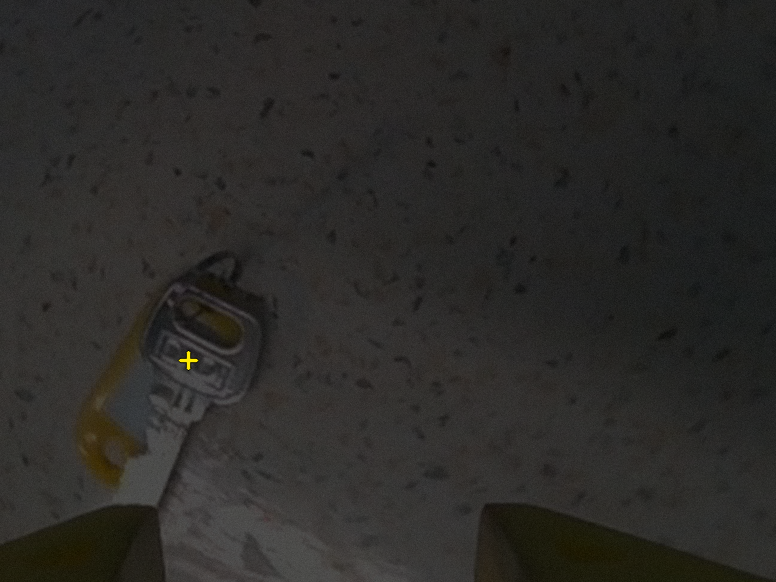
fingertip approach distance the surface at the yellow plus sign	0.086 m
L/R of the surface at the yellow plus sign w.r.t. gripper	left
